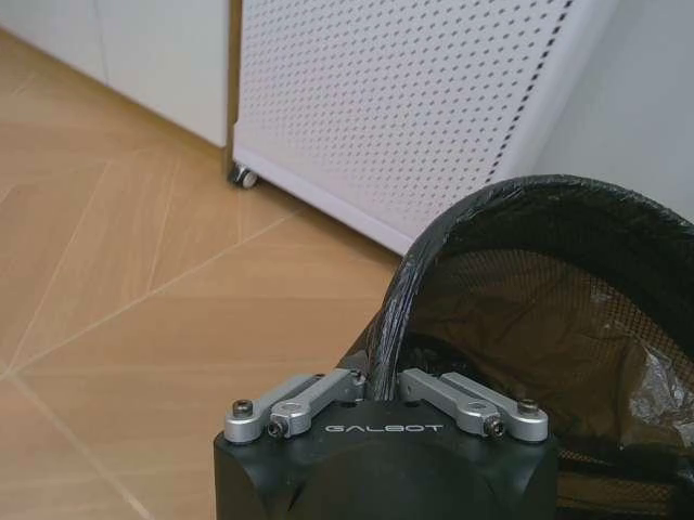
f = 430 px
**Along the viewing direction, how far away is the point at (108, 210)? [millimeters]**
795 millimeters.

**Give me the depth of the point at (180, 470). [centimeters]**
Estimated at 47.6 centimeters.

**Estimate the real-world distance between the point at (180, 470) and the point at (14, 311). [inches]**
It's about 13.5 inches.

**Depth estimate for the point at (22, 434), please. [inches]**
The camera is 18.6 inches from the point at (22, 434).

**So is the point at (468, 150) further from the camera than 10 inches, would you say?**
Yep.

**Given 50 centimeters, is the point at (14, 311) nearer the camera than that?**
Nope.

